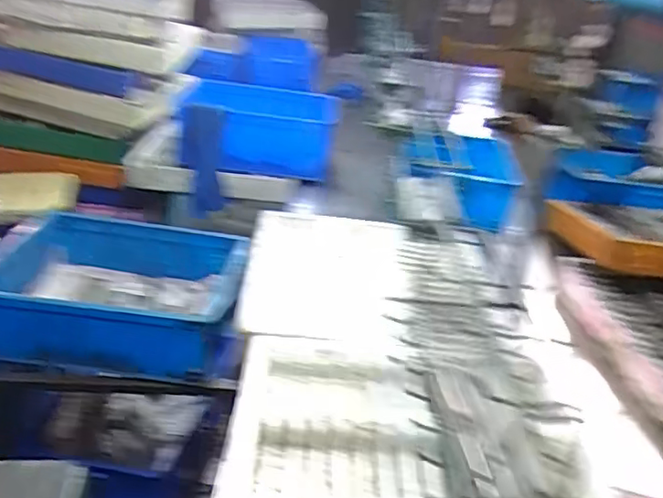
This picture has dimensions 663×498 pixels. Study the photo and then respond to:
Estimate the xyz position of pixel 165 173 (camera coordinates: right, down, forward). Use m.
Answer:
(-0.520, -0.237, 1.884)

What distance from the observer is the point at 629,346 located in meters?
1.207

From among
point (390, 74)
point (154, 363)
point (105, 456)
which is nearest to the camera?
point (154, 363)

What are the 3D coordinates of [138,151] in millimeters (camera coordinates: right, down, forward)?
(-614, -310, 1911)

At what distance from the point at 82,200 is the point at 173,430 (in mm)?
848

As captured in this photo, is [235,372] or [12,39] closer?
[235,372]

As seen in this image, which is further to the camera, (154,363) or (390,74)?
(390,74)

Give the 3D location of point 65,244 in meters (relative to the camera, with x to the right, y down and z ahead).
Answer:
(-0.609, -0.009, 1.375)

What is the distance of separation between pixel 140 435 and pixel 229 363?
450mm

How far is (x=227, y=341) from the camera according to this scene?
112.0cm

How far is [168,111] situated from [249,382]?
1160 mm

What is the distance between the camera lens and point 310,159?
189.1 centimetres

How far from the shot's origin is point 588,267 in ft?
4.852

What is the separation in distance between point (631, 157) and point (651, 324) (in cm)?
85.4

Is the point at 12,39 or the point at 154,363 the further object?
the point at 12,39

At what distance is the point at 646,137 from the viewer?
205.9cm

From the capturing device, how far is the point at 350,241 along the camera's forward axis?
58.05 inches

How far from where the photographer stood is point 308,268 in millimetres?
1451

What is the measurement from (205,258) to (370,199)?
0.678 m

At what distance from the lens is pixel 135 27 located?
1.884 m

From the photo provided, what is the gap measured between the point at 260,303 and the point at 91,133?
0.966m

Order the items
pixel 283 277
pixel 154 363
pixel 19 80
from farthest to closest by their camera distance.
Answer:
1. pixel 19 80
2. pixel 283 277
3. pixel 154 363

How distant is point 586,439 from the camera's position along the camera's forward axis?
1196 millimetres
